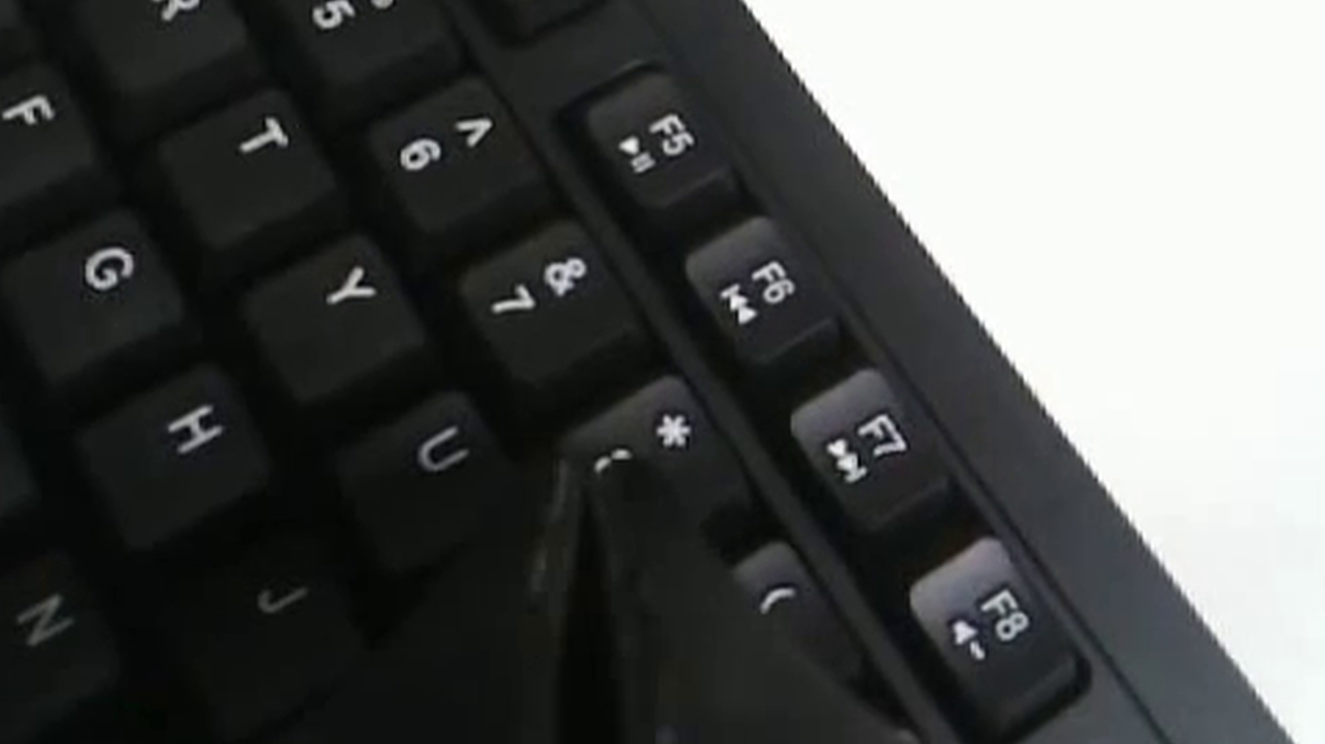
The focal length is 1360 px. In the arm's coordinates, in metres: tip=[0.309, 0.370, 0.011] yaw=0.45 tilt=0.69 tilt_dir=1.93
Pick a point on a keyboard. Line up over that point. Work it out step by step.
Keyboard: at (100, 53)
Spot straight below the gripper: (577, 635)
Offset right in the picture: about -0.050 m
Offset up in the picture: about 0.057 m
Picture right, in the arm's axes = (cos(yaw), sin(yaw)) = (cos(0.45), sin(0.45)) = (0.900, 0.435)
Picture up, in the arm's axes = (-sin(yaw), cos(yaw)) = (-0.435, 0.900)
Move = offset right * picture right + offset up * picture up = -0.050 * (0.900, 0.435) + 0.057 * (-0.435, 0.900) = (-0.070, 0.030) m
Goal = tip + move = (0.309, 0.370) + (-0.070, 0.030) = (0.239, 0.400) m
Distance to move = sqrt((-0.070)^2 + 0.030^2) = 0.076 m
Lined up before moving (within 0.02 m)? 0.076 >= 0.02, so no
